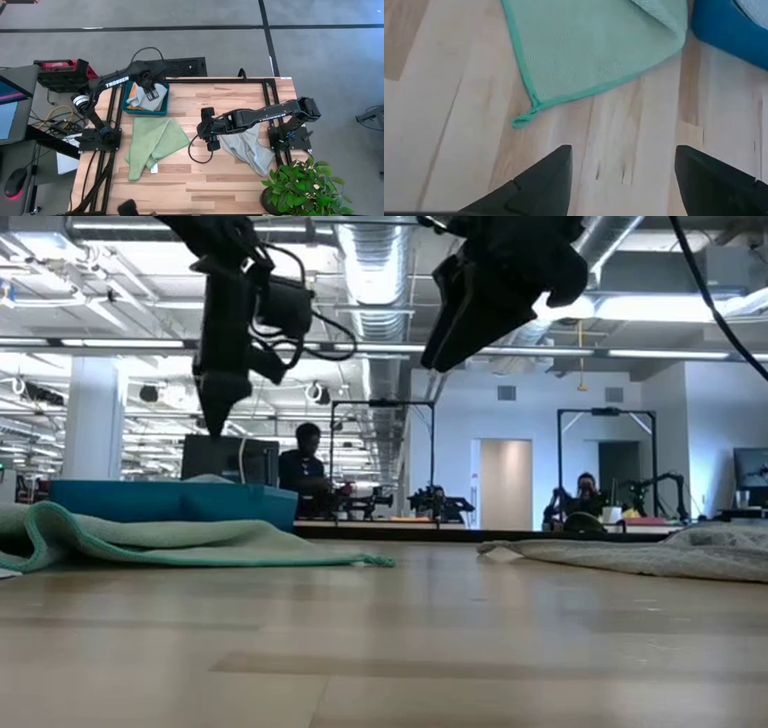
Please identify which of the spot at pixel x=538, y=90 and the spot at pixel x=545, y=194 is nearest the camera.
Options: the spot at pixel x=538, y=90 | the spot at pixel x=545, y=194
-> the spot at pixel x=545, y=194
What distance is the spot at pixel x=420, y=86 from the camera at?
Options: 11.4 centimeters | 5.5 centimeters | 23.7 centimeters | 2.6 centimeters
-> 23.7 centimeters
depth check: the spot at pixel x=696, y=115 beyond the spot at pixel x=540, y=137?
Options: Yes | No
-> Yes
How much extra depth does the teal wall at x=753, y=40 have over the spot at pixel x=442, y=97?
Options: 13.3 centimeters | 6.3 centimeters
-> 6.3 centimeters
Now find how far the teal wall at x=753, y=40 is from the spot at pixel x=420, y=86.
Options: 51.3 centimeters | 34.0 centimeters
-> 34.0 centimeters
